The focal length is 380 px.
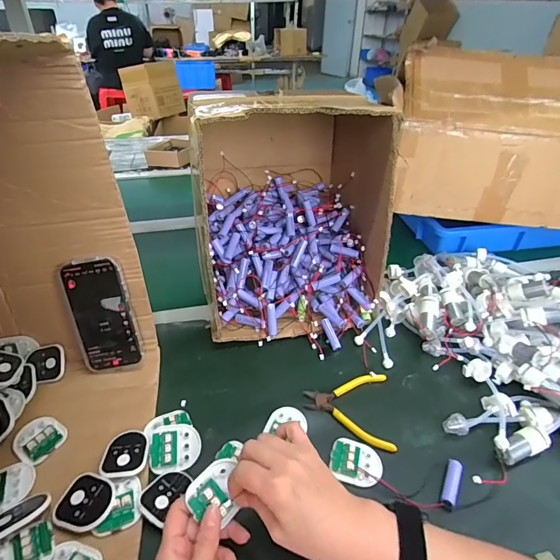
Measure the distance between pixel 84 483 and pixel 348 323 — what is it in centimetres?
41.0

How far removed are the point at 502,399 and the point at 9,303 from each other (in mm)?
664

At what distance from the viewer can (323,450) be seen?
485 mm

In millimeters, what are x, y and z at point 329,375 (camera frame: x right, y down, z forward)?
(71, 135, 569)

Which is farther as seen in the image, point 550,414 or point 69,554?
point 550,414

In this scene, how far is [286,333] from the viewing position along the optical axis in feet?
2.053

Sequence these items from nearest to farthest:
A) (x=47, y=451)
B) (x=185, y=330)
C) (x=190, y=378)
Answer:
1. (x=47, y=451)
2. (x=190, y=378)
3. (x=185, y=330)

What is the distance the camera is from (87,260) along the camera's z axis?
1.613ft

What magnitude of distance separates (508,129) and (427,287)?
33.6 centimetres

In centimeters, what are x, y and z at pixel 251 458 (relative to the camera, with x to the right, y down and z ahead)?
(-2.6, 16.1, 36.6)

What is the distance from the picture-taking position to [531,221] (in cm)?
73.2

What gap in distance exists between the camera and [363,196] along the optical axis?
63.8 centimetres

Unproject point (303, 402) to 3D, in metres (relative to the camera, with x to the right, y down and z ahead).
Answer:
(0.031, 0.162, 0.531)

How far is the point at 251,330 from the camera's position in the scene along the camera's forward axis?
23.96 inches

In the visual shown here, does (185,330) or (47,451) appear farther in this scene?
(185,330)

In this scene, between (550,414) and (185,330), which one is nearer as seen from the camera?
(550,414)

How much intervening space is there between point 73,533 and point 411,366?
1.504ft

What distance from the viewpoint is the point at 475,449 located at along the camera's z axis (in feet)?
1.597

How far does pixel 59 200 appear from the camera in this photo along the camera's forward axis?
1.447 feet

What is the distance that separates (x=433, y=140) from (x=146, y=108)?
1911 millimetres

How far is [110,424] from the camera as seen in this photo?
49.2cm

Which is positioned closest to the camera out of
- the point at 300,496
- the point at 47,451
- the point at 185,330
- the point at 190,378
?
the point at 300,496

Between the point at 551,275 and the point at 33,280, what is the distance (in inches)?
34.94
